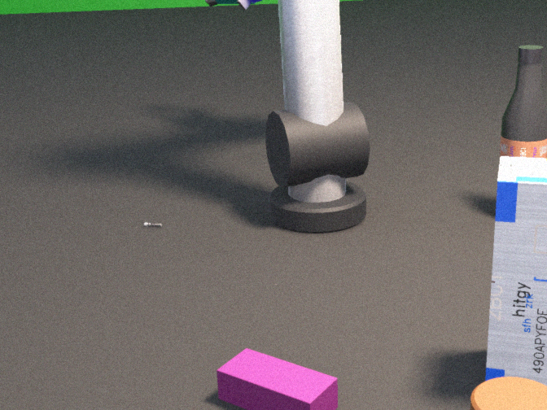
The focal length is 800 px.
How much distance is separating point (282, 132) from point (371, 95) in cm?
82.8

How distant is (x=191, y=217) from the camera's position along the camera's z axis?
3.751ft

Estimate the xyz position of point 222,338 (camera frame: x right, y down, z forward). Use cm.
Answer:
(-5.2, 13.6, 81.6)

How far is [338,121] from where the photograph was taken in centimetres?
105.4

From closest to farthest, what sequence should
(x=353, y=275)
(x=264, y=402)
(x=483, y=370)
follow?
(x=264, y=402)
(x=483, y=370)
(x=353, y=275)

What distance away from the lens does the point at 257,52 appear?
2.438 m

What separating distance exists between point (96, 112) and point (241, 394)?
3.925 feet

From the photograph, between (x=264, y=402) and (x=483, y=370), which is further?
(x=483, y=370)

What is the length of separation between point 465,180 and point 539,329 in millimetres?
592

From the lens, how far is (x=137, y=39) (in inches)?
109.68

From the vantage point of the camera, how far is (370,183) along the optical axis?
1.253 m

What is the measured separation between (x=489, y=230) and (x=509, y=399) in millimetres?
582

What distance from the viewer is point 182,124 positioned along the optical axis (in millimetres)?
1644

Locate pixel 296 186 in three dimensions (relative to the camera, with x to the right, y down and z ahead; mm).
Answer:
(31, -25, 1086)

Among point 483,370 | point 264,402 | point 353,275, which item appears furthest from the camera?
point 353,275

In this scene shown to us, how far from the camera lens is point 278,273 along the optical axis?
0.956 m

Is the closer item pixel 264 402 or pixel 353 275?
pixel 264 402

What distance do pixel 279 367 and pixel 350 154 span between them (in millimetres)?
420

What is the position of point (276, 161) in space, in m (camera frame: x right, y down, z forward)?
(0.004, -0.059, 1.089)

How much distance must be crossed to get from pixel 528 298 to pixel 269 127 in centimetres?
51.2

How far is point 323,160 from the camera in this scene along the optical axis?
1.048 metres

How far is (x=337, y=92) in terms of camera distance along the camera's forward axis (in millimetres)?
1049
